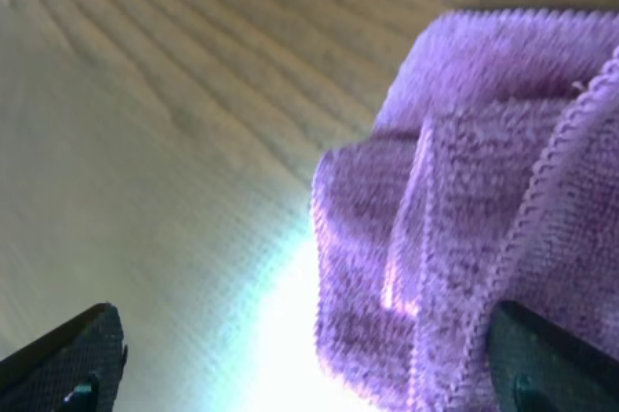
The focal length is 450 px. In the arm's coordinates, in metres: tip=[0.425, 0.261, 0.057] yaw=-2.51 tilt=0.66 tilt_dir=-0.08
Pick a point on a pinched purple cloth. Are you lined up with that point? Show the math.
Pinched purple cloth: pixel (538, 189)
Spot straight below the gripper: (367, 293)
Error right in the image ≈ 0.044 m
Error up in the image ≈ 0.031 m
Image right, in the arm's axes = (cos(yaw), sin(yaw)) = (cos(-2.51), sin(-2.51)) = (-0.807, -0.590)
Image up, in the arm's axes = (-sin(yaw), cos(yaw)) = (0.590, -0.807)
Move = error right · image right + error up · image up = 0.044 · (-0.807, -0.590) + 0.031 · (0.590, -0.807) = (-0.017, -0.051) m
New position = tip + move = (0.425, 0.261) + (-0.017, -0.051) = (0.408, 0.210) m
Distance to move = √((-0.017)² + (-0.051)²) = 0.054 m
Lined up (within 0.02 m)? 0.054 ≥ 0.02, so no
